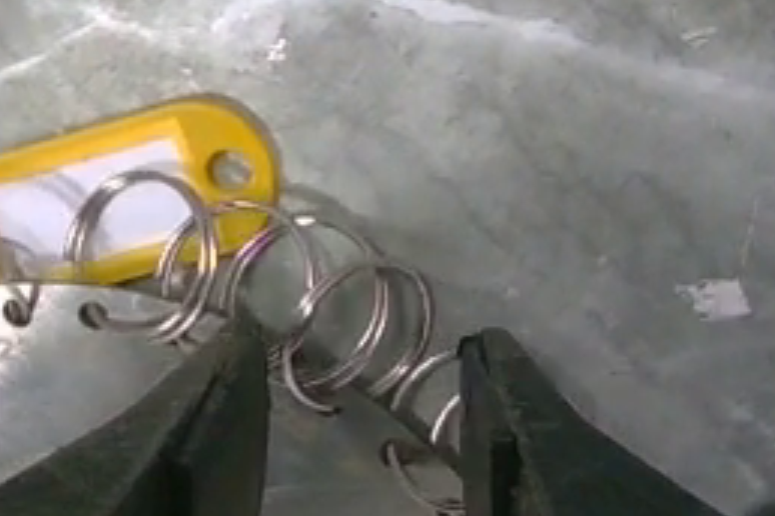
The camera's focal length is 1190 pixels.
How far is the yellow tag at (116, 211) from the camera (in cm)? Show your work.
Real size ≈ 2.2 cm
Edge pixels: (91, 128), (137, 277)
Apparent size = √((137 − 91)² + (277 − 128)²) = 156 px
Distance from the camera = focal length × real size / apparent size = 1190 × 2.2 / 156 = 16.8 cm
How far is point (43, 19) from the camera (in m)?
0.162
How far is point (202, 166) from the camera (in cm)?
16.2
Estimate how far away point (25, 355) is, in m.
0.174
